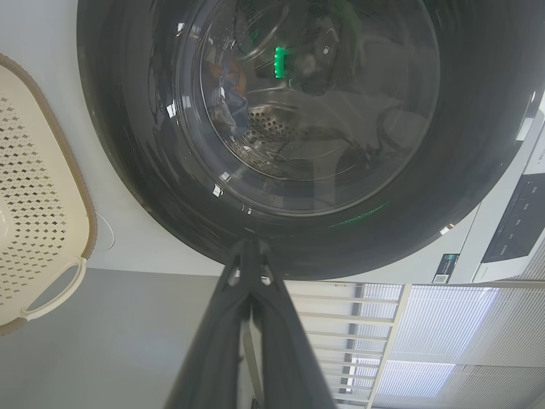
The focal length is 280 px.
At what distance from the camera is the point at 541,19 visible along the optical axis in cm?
21.8

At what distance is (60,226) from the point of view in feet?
1.340

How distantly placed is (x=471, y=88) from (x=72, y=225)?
543mm

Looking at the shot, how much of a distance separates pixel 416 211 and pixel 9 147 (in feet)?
1.808

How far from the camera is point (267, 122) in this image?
35.6 centimetres

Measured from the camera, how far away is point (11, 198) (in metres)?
0.392

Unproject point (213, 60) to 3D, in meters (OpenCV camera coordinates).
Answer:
(-0.070, -0.170, 0.318)

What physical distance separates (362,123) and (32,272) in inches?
19.52

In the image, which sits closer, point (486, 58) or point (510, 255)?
point (486, 58)

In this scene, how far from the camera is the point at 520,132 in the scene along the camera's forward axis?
0.867ft

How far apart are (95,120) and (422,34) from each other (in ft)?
1.204

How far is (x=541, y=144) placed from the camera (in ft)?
1.081

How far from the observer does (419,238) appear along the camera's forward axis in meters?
0.354

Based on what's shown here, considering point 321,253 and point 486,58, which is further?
point 321,253

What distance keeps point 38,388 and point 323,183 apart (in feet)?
1.917

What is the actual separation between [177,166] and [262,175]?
0.116 m

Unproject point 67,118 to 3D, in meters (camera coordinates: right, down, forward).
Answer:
(-0.280, -0.118, 0.355)

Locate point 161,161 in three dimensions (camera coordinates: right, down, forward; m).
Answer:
(-0.138, -0.053, 0.338)

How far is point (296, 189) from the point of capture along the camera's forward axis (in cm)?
38.7

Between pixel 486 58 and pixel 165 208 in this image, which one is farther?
pixel 165 208

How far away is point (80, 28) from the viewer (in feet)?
0.873
